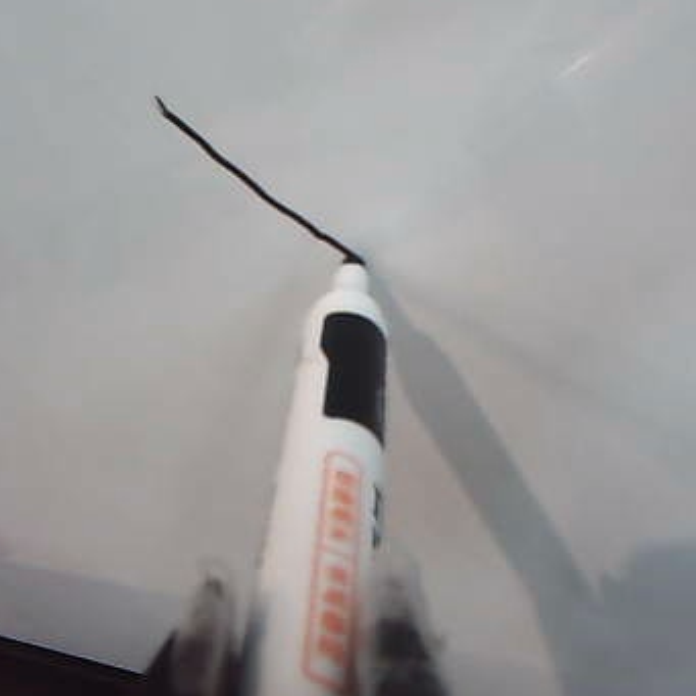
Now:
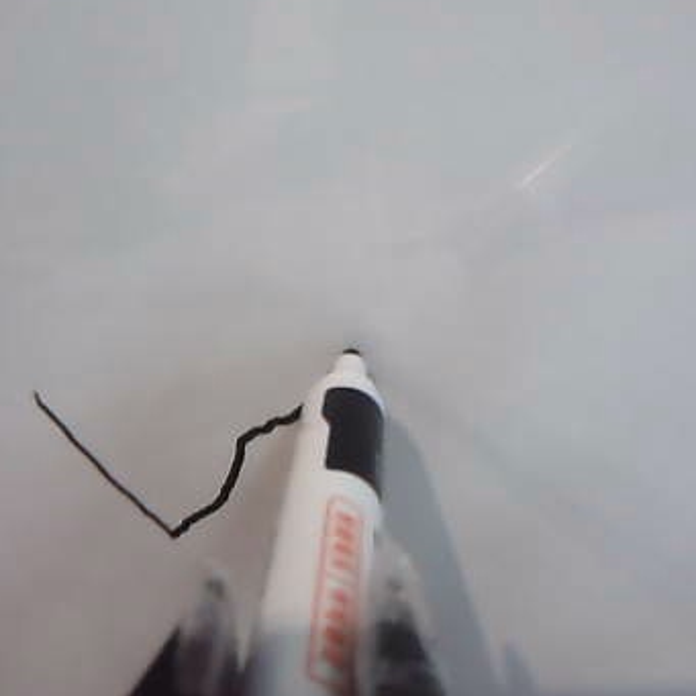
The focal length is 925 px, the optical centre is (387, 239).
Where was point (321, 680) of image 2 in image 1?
moved
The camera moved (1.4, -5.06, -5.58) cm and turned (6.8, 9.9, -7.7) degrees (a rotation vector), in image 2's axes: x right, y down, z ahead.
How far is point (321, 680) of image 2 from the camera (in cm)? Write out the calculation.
In image 1: it moved, so can't triangulate
Estimated depth ≈ 9.0 cm
